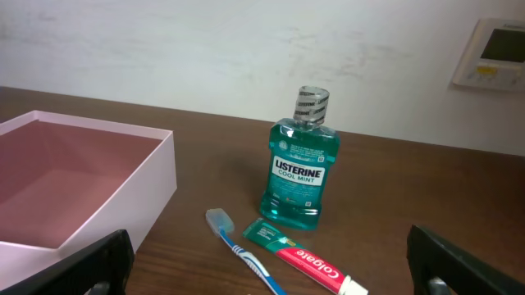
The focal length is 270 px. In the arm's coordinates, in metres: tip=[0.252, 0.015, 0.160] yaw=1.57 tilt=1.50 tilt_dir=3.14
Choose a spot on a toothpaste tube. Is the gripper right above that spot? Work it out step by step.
Toothpaste tube: pixel (261, 233)
Spot straight below the gripper: below the image
Gap right in the image: about 0.016 m
Gap up in the image: about 0.159 m
Image right, in the arm's axes = (cos(yaw), sin(yaw)) = (cos(1.57), sin(1.57)) = (0.001, 1.000)
Image up, in the arm's axes = (-sin(yaw), cos(yaw)) = (-1.000, 0.001)
Move = gap right * image right + gap up * image up = 0.016 * (0.001, 1.000) + 0.159 * (-1.000, 0.001) = (-0.159, 0.016) m
Goal = tip + move = (0.252, 0.015) + (-0.159, 0.016) = (0.093, 0.031) m
Length of the move = sqrt((-0.159)^2 + 0.016^2) = 0.160 m
Lined up (within 0.02 m)? 0.160 >= 0.02, so no
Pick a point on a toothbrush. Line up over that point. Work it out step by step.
Toothbrush: pixel (217, 218)
Spot straight below the gripper: below the image
Gap right in the image: about -0.038 m
Gap up in the image: about 0.179 m
Image right, in the arm's axes = (cos(yaw), sin(yaw)) = (cos(1.57), sin(1.57)) = (0.001, 1.000)
Image up, in the arm's axes = (-sin(yaw), cos(yaw)) = (-1.000, 0.001)
Move = gap right * image right + gap up * image up = -0.038 * (0.001, 1.000) + 0.179 * (-1.000, 0.001) = (-0.179, -0.038) m
Goal = tip + move = (0.252, 0.015) + (-0.179, -0.038) = (0.073, -0.023) m
Length of the move = sqrt((-0.179)^2 + (-0.038)^2) = 0.183 m
Lined up before moving (within 0.02 m)? 0.183 >= 0.02, so no
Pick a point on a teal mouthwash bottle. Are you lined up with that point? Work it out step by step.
Teal mouthwash bottle: pixel (303, 140)
Spot straight below the gripper: below the image
Gap right in the image: about 0.048 m
Gap up in the image: about 0.180 m
Image right, in the arm's axes = (cos(yaw), sin(yaw)) = (cos(1.57), sin(1.57)) = (0.001, 1.000)
Image up, in the arm's axes = (-sin(yaw), cos(yaw)) = (-1.000, 0.001)
Move = gap right * image right + gap up * image up = 0.048 * (0.001, 1.000) + 0.180 * (-1.000, 0.001) = (-0.180, 0.048) m
Goal = tip + move = (0.252, 0.015) + (-0.180, 0.048) = (0.072, 0.063) m
Length of the move = sqrt((-0.180)^2 + 0.048^2) = 0.186 m
Lined up (within 0.02 m)? 0.186 >= 0.02, so no
